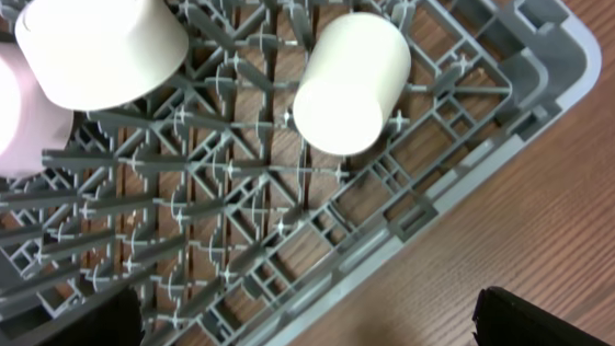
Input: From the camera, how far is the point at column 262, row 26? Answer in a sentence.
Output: It's roughly 0.317 m from the lens.
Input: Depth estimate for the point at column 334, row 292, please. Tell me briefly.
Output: Estimated at 0.231 m.
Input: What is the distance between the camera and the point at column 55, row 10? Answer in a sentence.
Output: I'd estimate 0.249 m.
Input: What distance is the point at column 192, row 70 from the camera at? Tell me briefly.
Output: Approximately 0.333 m.
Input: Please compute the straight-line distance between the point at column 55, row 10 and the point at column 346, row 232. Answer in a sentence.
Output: It comes to 0.280 m.
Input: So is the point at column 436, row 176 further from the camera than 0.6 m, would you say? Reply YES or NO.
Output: NO
